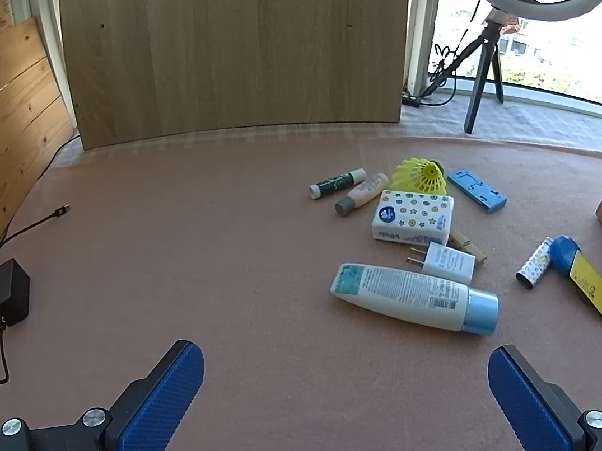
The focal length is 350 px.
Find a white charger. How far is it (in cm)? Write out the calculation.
Position in the image: (449, 262)
Edge pixels: (421, 255), (473, 272)
Span in the image = sqrt((473 - 421)^2 + (272 - 255)^2) = 55 px
Actual span ≈ 5.1 cm
Depth = focal length * actual span / span in the image = 350 * 5.1 / 55 = 32.5 cm
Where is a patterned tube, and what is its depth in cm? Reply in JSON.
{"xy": [536, 264], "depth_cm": 32.3}
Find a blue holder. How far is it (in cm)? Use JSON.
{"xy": [477, 189], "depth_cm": 40.5}
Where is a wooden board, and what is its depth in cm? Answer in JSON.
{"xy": [239, 1], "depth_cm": 37.4}
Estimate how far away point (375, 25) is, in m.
0.419
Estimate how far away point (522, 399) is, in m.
0.081
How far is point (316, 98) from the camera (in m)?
0.481
